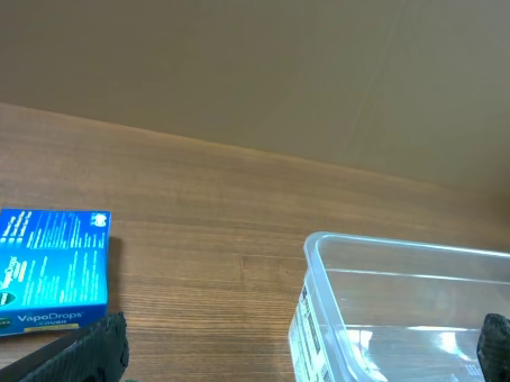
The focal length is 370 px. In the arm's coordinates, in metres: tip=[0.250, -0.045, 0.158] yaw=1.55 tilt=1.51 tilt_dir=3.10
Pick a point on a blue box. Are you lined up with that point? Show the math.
Blue box: pixel (38, 287)
Where the gripper would land if lowered vertically: below the picture
Error right in the picture ≈ -0.147 m
Error up in the picture ≈ 0.121 m
Picture right, in the arm's axes = (cos(yaw), sin(yaw)) = (cos(1.55), sin(1.55)) = (0.021, 1.000)
Picture up, in the arm's axes = (-sin(yaw), cos(yaw)) = (-1.000, 0.021)
Move = error right · picture right + error up · picture up = -0.147 · (0.021, 1.000) + 0.121 · (-1.000, 0.021) = (-0.124, -0.144) m
Goal = tip + move = (0.250, -0.045) + (-0.124, -0.144) = (0.126, -0.189) m
Length of the move = √((-0.124)² + (-0.144)²) = 0.190 m
Lined up (within 0.02 m)? 0.190 ≥ 0.02, so no
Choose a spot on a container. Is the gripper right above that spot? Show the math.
Container: pixel (400, 297)
Where the gripper would land if lowered vertically: below the picture
Error right in the picture ≈ 0.134 m
Error up in the picture ≈ 0.186 m
Picture right, in the arm's axes = (cos(yaw), sin(yaw)) = (cos(1.55), sin(1.55)) = (0.021, 1.000)
Picture up, in the arm's axes = (-sin(yaw), cos(yaw)) = (-1.000, 0.021)
Move = error right · picture right + error up · picture up = 0.134 · (0.021, 1.000) + 0.186 · (-1.000, 0.021) = (-0.183, 0.138) m
Goal = tip + move = (0.250, -0.045) + (-0.183, 0.138) = (0.067, 0.093) m
Length of the move = √((-0.183)² + 0.138²) = 0.229 m
Lined up (within 0.02 m)? 0.229 ≥ 0.02, so no
